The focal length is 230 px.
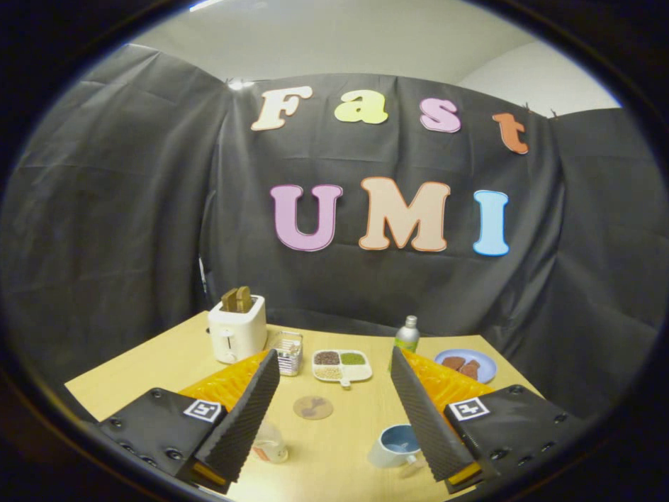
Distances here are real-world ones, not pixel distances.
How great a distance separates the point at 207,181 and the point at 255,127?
0.378 meters

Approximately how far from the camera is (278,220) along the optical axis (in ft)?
3.024

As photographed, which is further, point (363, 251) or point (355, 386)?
point (363, 251)

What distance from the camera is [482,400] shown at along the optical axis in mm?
58

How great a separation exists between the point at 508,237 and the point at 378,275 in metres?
0.615

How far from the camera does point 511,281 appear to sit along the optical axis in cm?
78.4

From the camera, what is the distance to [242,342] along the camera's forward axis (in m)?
0.488

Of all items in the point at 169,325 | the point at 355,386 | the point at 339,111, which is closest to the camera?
the point at 355,386

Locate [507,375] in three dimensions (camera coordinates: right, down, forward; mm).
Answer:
(470, 383, 408)

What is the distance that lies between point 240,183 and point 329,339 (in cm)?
82.7

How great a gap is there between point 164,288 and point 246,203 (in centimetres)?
53.3

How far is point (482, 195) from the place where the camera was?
812 millimetres

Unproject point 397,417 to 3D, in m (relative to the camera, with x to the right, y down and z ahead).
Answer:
(0.128, 0.392, 0.346)

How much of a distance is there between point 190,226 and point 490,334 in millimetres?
1394

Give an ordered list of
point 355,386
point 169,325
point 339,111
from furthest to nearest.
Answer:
point 339,111 > point 169,325 > point 355,386

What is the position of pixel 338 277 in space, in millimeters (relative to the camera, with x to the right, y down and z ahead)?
(15, 118, 896)

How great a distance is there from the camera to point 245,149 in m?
0.939

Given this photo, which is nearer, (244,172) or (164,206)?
(164,206)

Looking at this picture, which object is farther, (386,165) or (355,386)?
(386,165)

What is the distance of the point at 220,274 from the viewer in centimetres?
94.8

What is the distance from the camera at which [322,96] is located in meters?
0.892

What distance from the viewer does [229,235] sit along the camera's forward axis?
946 mm

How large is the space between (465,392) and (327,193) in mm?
887
